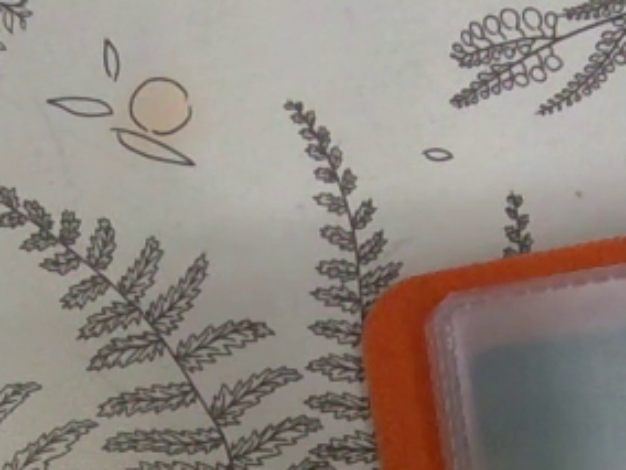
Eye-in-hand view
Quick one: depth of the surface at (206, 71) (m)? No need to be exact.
Roughly 0.11m from the viewpoint.
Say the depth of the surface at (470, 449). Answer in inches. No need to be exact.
About 4in.
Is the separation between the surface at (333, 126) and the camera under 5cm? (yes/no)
No.
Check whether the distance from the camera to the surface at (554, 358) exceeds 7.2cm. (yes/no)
Yes.
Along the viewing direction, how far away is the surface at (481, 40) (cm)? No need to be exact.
11cm from the camera.
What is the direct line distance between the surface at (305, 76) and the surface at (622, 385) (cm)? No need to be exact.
Just about 5cm.
